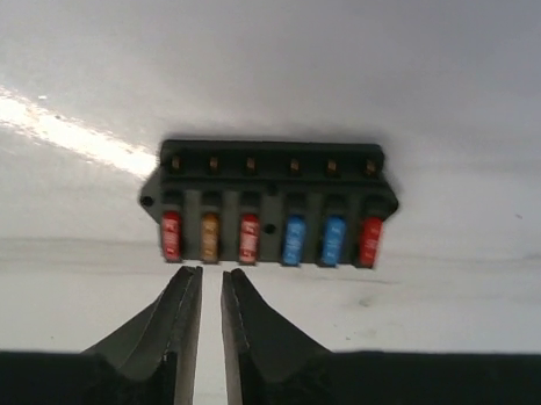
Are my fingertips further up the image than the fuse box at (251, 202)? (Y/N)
N.

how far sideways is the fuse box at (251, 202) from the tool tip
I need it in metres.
Estimate: 0.018m to the right.

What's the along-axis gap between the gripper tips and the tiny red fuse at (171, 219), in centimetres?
Still 2.9cm.

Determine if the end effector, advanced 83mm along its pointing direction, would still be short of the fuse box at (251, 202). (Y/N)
N.

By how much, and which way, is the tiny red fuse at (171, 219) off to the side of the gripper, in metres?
About 0.013m to the left.

